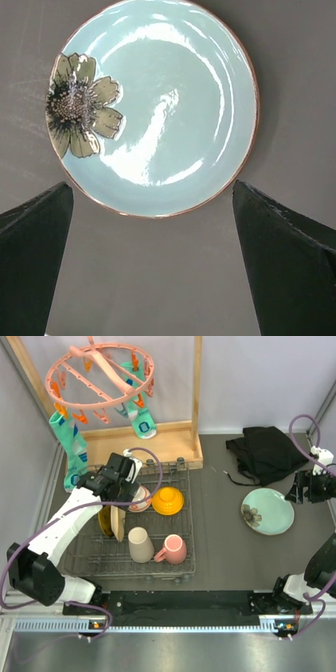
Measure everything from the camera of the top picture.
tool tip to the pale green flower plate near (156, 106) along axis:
5 inches
